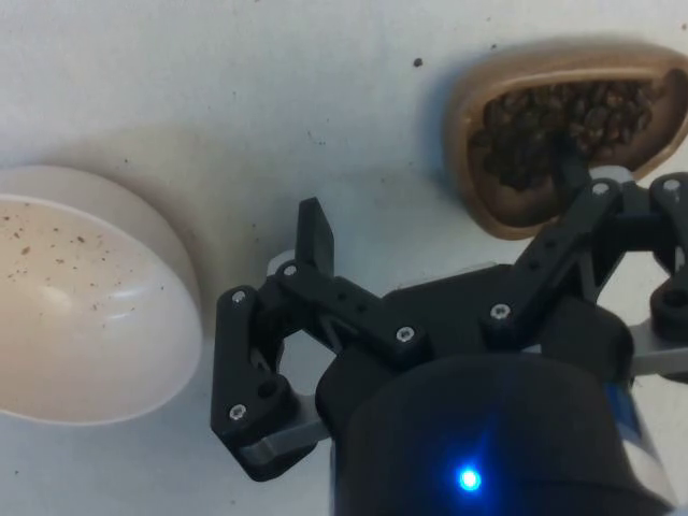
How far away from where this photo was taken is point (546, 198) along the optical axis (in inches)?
10.67

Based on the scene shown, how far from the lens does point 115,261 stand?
302 millimetres

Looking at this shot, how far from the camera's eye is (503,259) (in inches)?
12.04

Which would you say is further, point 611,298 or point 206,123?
point 611,298

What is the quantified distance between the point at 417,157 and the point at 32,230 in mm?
171

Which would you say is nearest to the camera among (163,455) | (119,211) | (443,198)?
(119,211)

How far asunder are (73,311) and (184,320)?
6.7 cm

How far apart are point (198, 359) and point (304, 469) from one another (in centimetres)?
17.7

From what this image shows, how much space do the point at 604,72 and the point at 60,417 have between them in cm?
25.8

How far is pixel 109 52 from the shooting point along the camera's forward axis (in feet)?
0.798

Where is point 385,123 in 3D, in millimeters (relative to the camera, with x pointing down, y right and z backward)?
(-59, 16, -263)

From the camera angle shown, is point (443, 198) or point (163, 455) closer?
point (443, 198)

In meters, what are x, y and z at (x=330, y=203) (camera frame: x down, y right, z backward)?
(-0.029, -0.007, -0.286)

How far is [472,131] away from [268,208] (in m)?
0.094

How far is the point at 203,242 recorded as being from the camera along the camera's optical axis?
298mm

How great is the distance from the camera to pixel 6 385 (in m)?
0.286

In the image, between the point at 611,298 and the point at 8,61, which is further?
the point at 611,298

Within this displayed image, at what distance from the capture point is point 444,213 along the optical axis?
291 mm

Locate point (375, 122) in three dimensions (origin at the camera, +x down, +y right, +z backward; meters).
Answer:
(-0.059, 0.012, -0.262)

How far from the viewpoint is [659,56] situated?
228 millimetres

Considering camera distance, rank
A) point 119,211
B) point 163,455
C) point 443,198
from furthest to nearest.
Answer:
point 163,455 → point 443,198 → point 119,211

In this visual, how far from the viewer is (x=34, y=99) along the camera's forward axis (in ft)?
0.835

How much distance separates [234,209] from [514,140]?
121mm
